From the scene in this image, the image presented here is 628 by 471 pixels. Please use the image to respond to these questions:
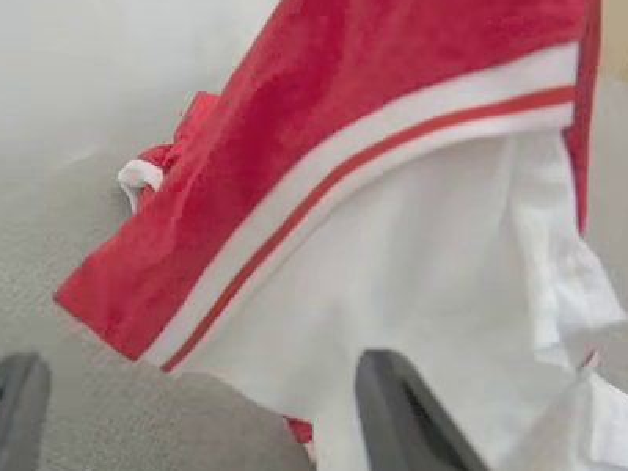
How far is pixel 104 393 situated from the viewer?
373 millimetres

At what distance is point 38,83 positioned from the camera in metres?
0.870

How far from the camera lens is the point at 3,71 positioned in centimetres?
80.8

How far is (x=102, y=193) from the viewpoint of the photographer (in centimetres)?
53.3

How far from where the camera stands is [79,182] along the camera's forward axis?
0.550 metres

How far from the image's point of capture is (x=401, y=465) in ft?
0.285

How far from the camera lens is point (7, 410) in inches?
3.45

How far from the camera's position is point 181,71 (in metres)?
1.201
